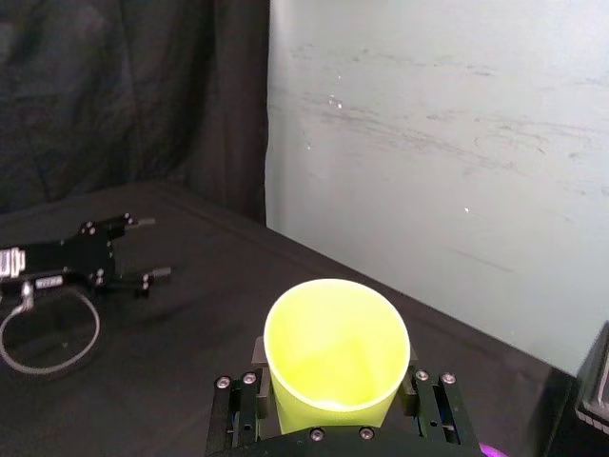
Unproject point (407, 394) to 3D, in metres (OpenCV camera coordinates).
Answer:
(0.041, 0.066, 0.153)

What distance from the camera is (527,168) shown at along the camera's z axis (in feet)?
1.975

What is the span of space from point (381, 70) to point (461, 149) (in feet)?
0.710

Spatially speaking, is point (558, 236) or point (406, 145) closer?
point (558, 236)

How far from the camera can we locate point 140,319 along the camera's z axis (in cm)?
46.0

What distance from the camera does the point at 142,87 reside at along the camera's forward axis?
0.750m

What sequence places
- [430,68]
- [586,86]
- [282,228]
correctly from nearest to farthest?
[586,86] < [430,68] < [282,228]

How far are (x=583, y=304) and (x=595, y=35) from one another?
40.3 cm

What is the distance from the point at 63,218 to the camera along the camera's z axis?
0.679m

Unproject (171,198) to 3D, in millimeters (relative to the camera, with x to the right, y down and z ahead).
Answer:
(-284, -75, 779)

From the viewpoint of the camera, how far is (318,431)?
4.73 inches

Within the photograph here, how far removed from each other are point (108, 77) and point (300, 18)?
1.350 ft

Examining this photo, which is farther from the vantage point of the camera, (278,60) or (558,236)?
(278,60)

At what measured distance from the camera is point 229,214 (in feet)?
2.377

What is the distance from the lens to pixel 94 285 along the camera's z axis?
36.3 centimetres

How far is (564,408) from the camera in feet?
1.082

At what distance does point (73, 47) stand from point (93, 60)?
0.035m

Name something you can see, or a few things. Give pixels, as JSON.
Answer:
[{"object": "cup", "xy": [335, 357]}]
